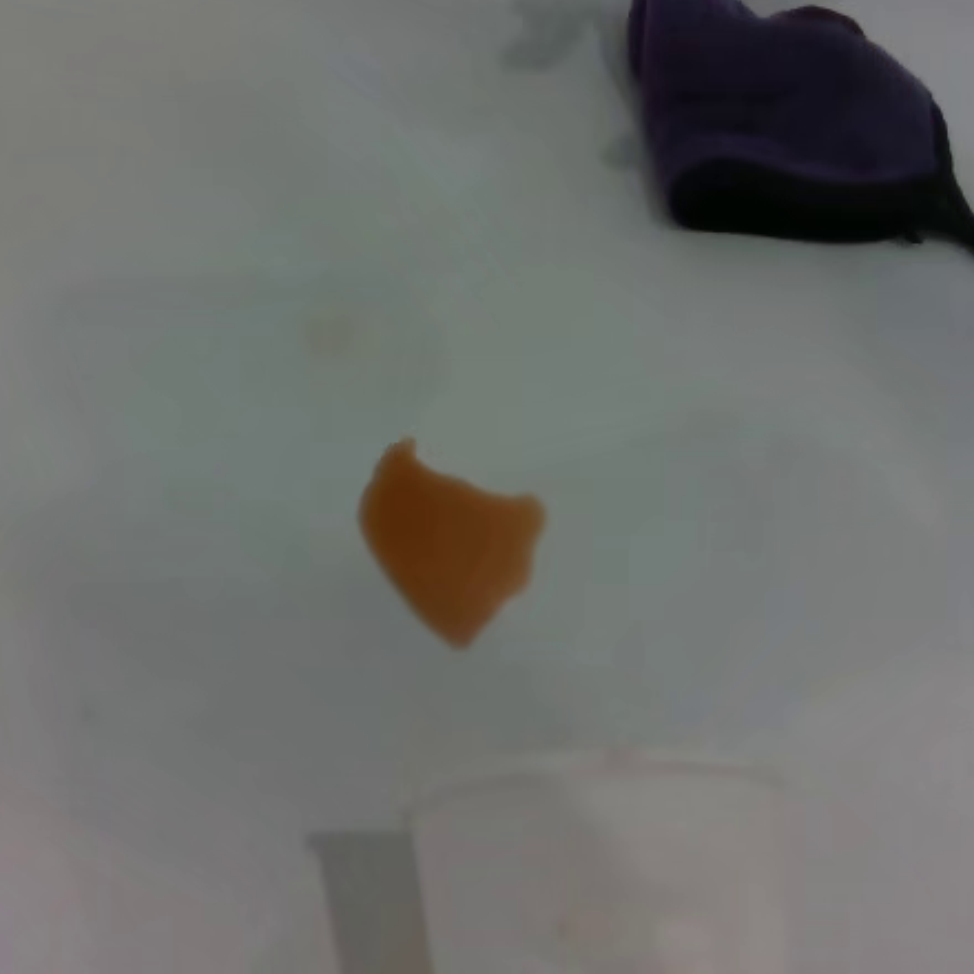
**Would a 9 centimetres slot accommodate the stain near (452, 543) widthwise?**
yes

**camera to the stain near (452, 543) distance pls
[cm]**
about 32.9 centimetres

